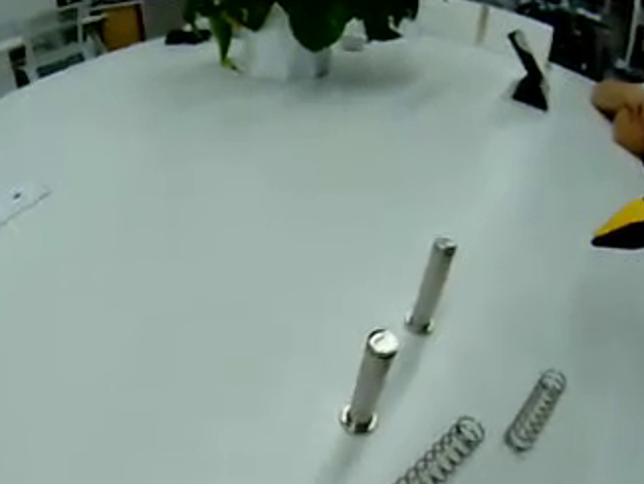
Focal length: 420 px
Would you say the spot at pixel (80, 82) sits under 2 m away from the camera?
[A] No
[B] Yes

[B]

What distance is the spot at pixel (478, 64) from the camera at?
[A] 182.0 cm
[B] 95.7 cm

[B]

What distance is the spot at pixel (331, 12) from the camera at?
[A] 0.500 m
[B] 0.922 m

[A]

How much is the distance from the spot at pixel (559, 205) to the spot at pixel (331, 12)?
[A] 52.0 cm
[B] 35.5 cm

[B]

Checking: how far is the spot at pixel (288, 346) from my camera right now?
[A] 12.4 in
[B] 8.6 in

[B]

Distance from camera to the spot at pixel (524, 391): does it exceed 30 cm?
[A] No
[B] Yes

[A]

